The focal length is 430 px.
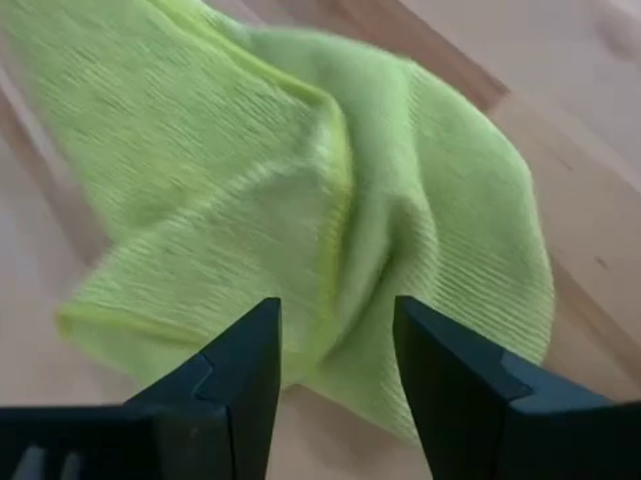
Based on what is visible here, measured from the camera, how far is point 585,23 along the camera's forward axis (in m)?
0.156

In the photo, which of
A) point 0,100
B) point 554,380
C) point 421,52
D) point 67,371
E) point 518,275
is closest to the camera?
point 554,380

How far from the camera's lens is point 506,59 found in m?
0.162

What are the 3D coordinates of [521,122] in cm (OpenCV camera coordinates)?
(7.1, -4.2, 15.7)

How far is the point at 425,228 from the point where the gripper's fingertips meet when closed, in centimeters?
4.9

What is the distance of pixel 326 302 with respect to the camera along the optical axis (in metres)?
0.149

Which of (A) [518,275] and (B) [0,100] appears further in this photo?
(B) [0,100]

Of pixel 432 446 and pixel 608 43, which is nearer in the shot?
pixel 432 446

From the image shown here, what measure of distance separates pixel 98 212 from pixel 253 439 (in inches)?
6.58

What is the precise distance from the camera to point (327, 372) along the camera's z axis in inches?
6.03

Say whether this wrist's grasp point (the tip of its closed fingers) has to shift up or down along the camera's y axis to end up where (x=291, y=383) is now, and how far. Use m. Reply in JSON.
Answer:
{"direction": "down", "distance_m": 0.034}

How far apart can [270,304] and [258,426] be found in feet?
0.096

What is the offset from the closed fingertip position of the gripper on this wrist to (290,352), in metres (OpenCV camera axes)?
(-0.016, 0.021, 0.043)

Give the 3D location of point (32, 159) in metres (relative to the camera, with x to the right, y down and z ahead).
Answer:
(-0.156, -0.044, 0.225)

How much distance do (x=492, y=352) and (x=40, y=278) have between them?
0.708ft

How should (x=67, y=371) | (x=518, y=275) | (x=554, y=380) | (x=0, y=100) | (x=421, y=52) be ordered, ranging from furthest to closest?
(x=0, y=100) → (x=67, y=371) → (x=421, y=52) → (x=518, y=275) → (x=554, y=380)

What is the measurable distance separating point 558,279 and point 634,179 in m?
0.040

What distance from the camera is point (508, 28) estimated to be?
0.164 meters

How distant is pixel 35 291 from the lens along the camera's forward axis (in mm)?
209

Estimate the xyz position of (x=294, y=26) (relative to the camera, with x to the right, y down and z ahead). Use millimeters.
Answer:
(-12, -95, 191)

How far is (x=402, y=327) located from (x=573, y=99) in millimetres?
111

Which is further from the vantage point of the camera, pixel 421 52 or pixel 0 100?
pixel 0 100

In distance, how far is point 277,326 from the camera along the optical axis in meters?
0.089

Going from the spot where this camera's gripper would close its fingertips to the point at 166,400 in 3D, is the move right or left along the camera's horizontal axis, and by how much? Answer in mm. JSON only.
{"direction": "left", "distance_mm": 27}

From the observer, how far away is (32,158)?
226 millimetres

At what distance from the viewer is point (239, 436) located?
0.062 metres
